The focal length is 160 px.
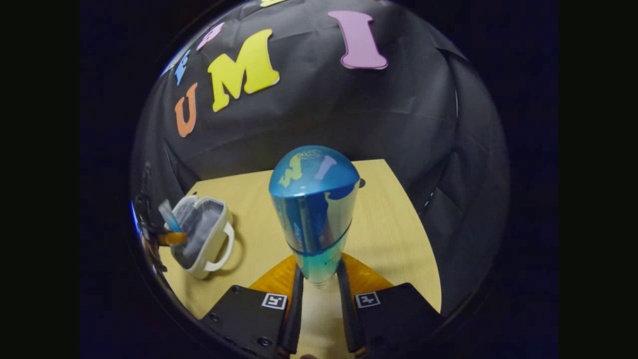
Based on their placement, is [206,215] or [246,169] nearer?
[206,215]

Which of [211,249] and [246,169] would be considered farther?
[246,169]

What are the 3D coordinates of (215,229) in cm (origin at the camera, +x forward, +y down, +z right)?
(34.8, 9.9, -25.5)

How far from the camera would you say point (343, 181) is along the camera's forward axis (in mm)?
61

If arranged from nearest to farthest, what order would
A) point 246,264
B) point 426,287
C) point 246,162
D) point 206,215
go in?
point 426,287, point 246,264, point 206,215, point 246,162

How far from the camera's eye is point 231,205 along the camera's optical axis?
20.47 inches

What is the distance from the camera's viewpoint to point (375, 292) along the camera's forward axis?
0.244 feet

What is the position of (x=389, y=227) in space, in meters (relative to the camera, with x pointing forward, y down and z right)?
(0.356, 0.089, 0.175)

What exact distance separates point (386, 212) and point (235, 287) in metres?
0.394

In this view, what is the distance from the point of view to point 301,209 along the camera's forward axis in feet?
0.199

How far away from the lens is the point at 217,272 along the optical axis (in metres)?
0.314

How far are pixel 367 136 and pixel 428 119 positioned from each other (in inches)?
11.98

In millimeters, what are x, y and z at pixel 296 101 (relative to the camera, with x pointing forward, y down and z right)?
(491, -373, -68)

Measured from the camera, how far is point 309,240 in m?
0.074

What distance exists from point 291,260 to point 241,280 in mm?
272

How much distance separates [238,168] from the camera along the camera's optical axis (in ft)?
2.309

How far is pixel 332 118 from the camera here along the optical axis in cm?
54.3

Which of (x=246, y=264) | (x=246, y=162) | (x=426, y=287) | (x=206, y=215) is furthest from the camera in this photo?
(x=246, y=162)

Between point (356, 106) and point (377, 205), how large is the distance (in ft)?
1.328

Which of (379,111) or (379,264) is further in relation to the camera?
(379,111)

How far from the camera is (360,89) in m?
0.454

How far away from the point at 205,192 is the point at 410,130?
953 millimetres

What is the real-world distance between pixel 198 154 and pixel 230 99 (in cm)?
36.8
